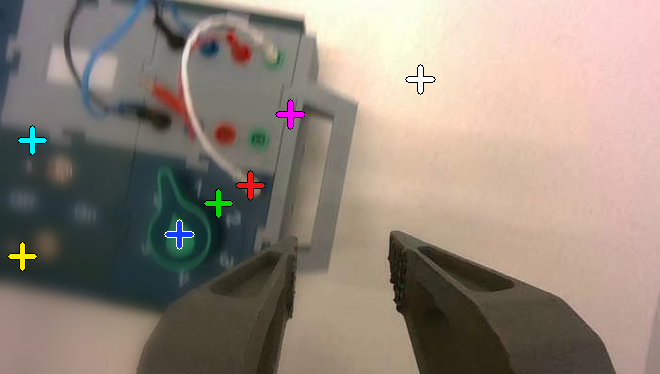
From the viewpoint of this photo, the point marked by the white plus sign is 14 inches away.
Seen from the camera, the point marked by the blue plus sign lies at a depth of 10 inches.
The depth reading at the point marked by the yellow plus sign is 11 inches.
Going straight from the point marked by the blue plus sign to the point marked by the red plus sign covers 2 inches.
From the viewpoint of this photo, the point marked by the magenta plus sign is 11 inches away.
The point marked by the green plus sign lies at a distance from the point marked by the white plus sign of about 8 inches.
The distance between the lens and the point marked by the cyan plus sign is 11 inches.
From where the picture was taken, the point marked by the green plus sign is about 11 inches away.
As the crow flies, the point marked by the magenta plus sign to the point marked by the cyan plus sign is 7 inches.
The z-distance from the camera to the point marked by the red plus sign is 10 inches.
